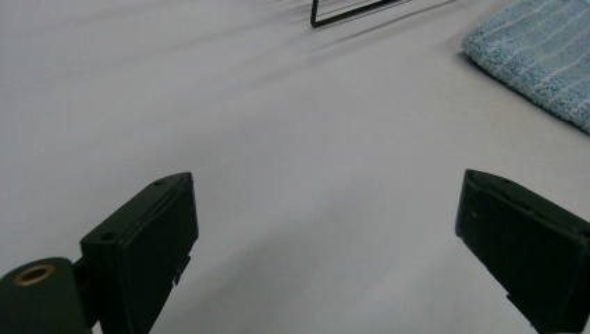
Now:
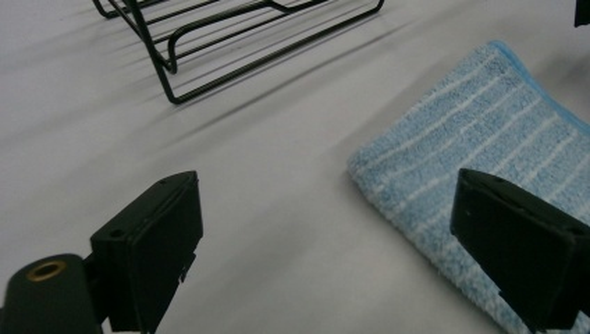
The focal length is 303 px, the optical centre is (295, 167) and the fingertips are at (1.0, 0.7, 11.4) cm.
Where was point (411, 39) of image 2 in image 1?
out of view
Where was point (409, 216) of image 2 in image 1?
[515, 64]
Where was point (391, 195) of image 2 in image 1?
[501, 53]
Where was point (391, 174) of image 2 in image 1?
[498, 42]
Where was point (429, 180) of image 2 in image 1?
[524, 45]
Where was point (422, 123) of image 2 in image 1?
[520, 11]
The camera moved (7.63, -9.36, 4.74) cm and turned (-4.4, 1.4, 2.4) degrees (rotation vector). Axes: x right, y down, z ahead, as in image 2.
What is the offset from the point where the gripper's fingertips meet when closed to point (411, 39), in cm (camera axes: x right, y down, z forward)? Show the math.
In image 1: out of view, so can't triangulate
Estimated depth ≈ 25.0 cm
Right of the camera = (x - centre x) × depth / focal length = (411 - 295) × 25.0 / 303 = 9.6 cm
Down from the camera = (y - centre y) × depth / focal length = (39 - 167) × 25.0 / 303 = -10.6 cm
Offset = (right, down, depth) - fingertips = (9.6, -10.6, 25.0) - (1.0, 0.7, 11.4) = (8.6, -11.3, 13.6) cm
Would the fingertips close on that exact spot? no
